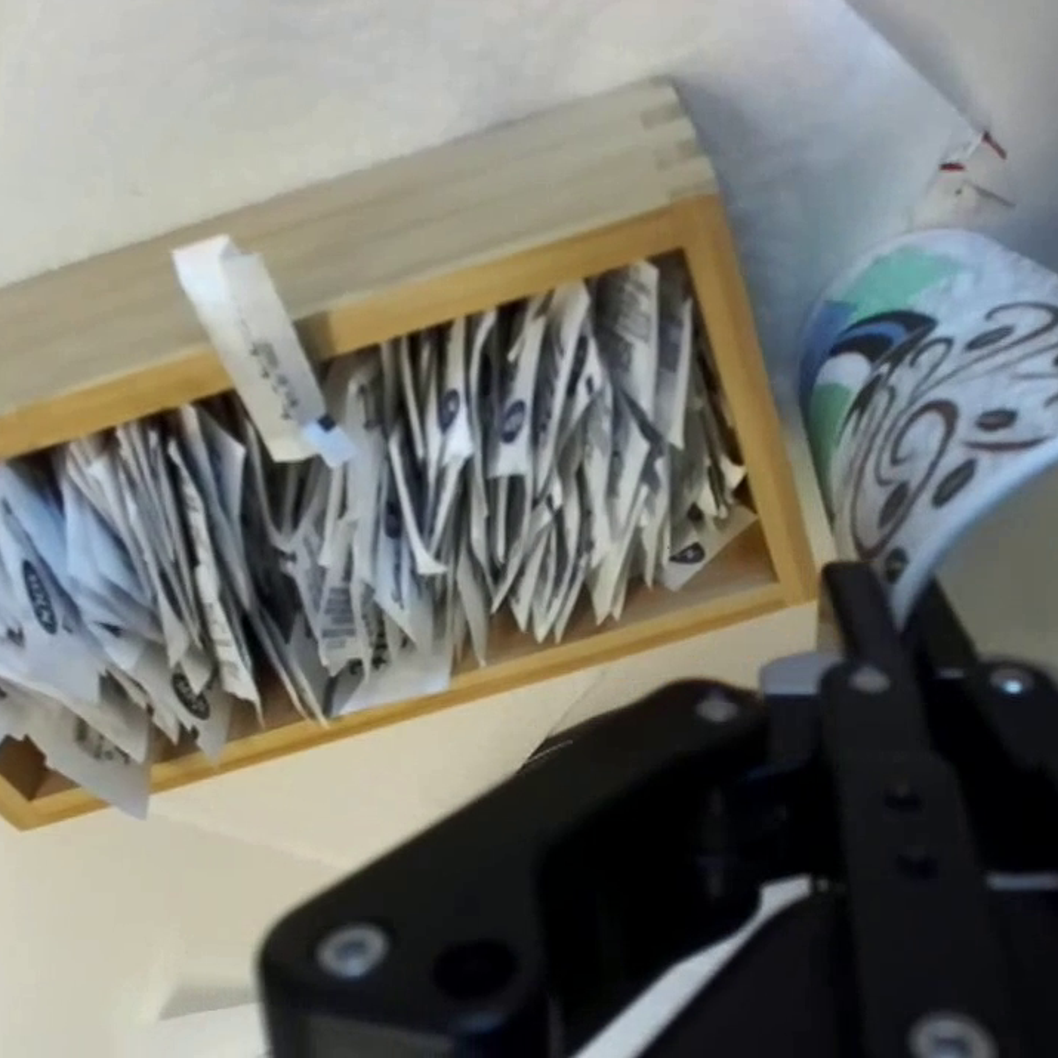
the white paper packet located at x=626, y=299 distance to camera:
18 centimetres.
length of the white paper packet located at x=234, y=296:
4 centimetres.
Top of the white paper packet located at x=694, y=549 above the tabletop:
6 centimetres.
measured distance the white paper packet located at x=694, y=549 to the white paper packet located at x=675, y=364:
5 centimetres.
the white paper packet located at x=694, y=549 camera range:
22 centimetres.
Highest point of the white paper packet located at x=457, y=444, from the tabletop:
7 centimetres.
